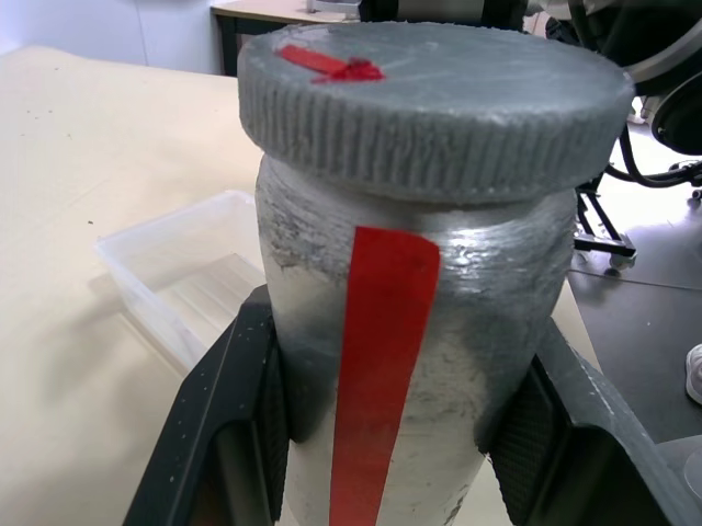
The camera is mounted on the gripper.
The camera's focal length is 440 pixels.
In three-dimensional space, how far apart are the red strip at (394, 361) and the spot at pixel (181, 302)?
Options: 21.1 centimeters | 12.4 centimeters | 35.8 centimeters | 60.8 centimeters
21.1 centimeters
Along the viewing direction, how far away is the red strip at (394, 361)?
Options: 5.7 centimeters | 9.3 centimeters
5.7 centimeters
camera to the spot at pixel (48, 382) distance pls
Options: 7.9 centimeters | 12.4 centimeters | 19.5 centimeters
19.5 centimeters
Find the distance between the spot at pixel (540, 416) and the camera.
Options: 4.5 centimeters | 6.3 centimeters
6.3 centimeters
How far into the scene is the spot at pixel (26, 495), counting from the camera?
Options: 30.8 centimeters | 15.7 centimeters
15.7 centimeters
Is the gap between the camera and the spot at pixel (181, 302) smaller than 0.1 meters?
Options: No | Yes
No
